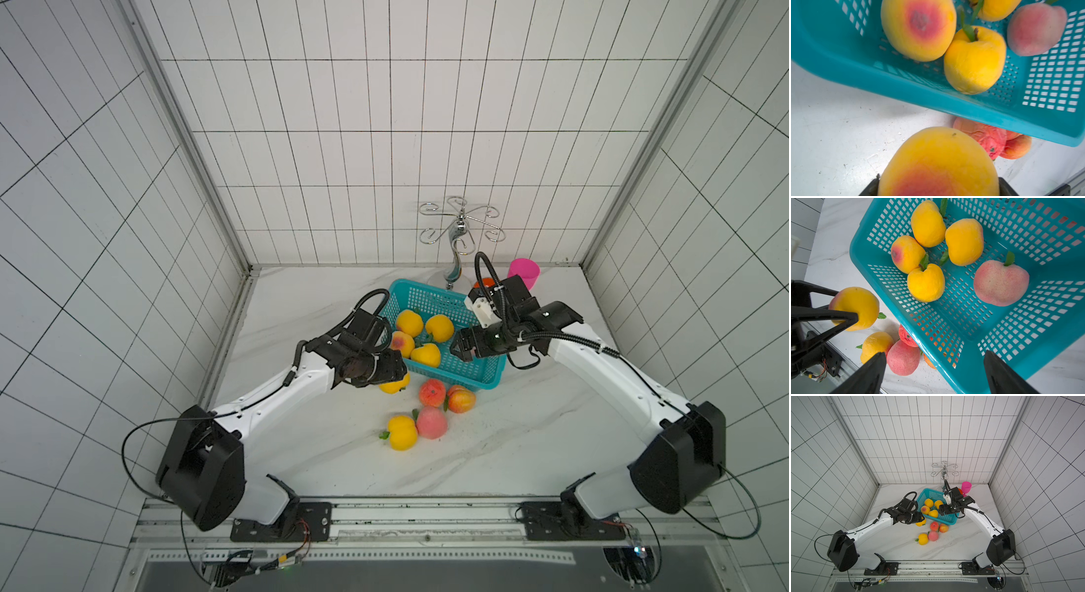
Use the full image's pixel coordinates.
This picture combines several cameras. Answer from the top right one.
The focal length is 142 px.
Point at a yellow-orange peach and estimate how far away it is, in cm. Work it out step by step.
Pixel: (937, 150)
Endpoints: (881, 178), (998, 178)
Apparent span = 998 - 881 = 117 px
Actual span ~ 6.4 cm
Distance from the camera = focal length * actual span / apparent span = 142 * 6.4 / 117 = 7.8 cm
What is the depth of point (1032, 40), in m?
0.210
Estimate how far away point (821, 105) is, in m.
0.157
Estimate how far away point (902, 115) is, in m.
0.197
